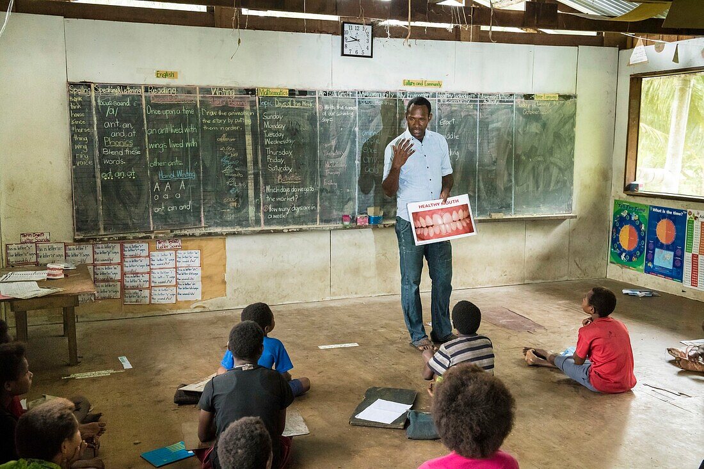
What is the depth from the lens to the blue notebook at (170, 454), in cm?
311.1
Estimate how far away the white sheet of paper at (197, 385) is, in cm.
379.7
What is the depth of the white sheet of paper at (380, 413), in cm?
359.6
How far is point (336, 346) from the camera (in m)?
4.84
